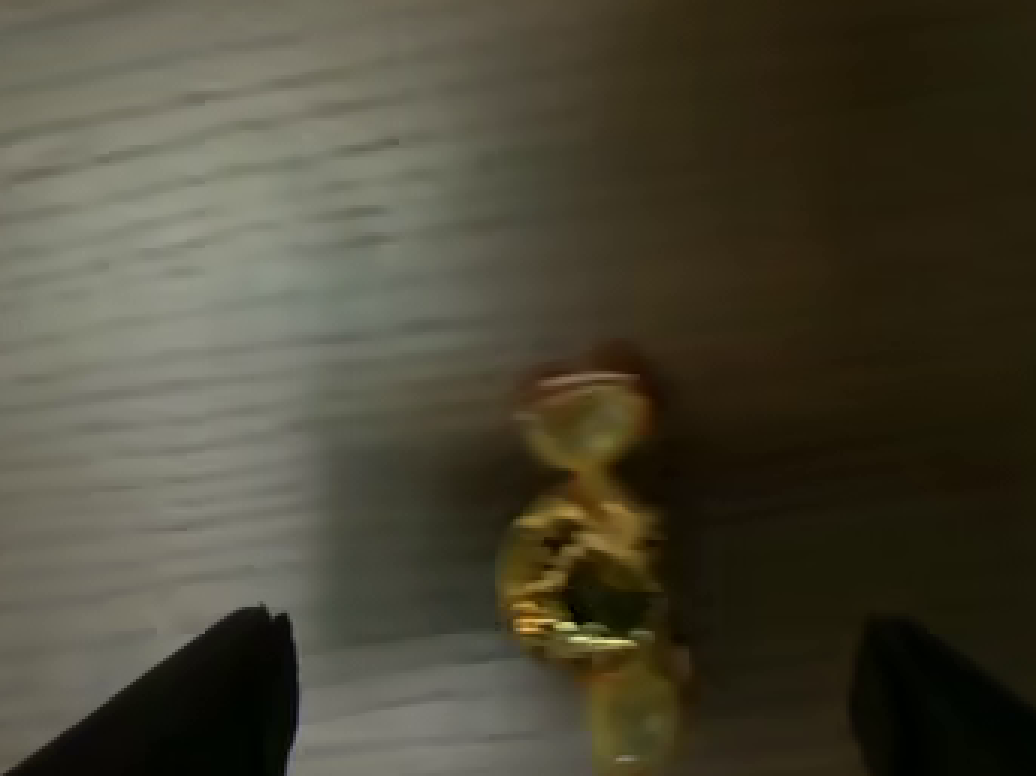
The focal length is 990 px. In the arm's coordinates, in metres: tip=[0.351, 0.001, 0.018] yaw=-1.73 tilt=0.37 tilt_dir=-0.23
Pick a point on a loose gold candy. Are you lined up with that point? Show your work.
Loose gold candy: at (593, 587)
Spot straight below the gripper: (587, 569)
Gap right in the image ≈ 0.001 m
Gap up in the image ≈ -0.002 m
Image right, in the arm's axes = (cos(yaw), sin(yaw)) = (cos(-1.73), sin(-1.73)) = (-0.159, -0.987)
Image up, in the arm's axes = (-sin(yaw), cos(yaw)) = (0.987, -0.159)
Move = gap right · image right + gap up · image up = 0.001 · (-0.159, -0.987) + (-0.002) · (0.987, -0.159) = (-0.002, -0.001) m
Target = tip + move = (0.351, 0.001) + (-0.002, -0.001) = (0.349, 0.000) m
Distance to move = √((-0.002)² + (-0.001)²) = 0.002 m
Lined up (within 0.02 m)? 0.002 < 0.02, so yes
